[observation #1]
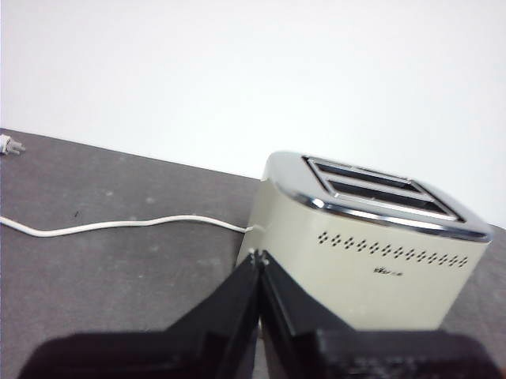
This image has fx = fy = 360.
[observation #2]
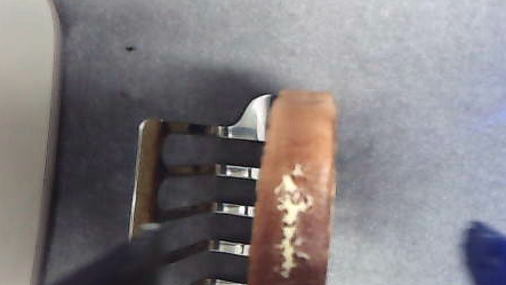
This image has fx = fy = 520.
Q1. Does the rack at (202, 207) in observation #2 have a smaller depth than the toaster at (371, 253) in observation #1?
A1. Yes

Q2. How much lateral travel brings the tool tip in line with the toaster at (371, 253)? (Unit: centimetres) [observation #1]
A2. 10.8cm right

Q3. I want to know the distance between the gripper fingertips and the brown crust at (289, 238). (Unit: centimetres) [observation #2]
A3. 2.2cm

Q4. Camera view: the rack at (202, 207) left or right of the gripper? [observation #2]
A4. Left

